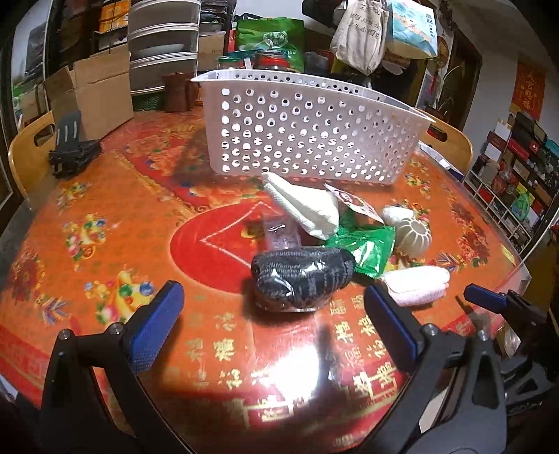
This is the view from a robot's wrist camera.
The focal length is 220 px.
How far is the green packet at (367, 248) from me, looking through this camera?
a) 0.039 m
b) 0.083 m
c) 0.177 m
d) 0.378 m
c) 0.177 m

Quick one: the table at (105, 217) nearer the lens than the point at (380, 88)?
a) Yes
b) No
a) Yes

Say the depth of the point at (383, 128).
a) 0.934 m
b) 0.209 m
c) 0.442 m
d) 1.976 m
b) 0.209 m

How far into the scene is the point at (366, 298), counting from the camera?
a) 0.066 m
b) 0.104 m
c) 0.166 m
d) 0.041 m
b) 0.104 m

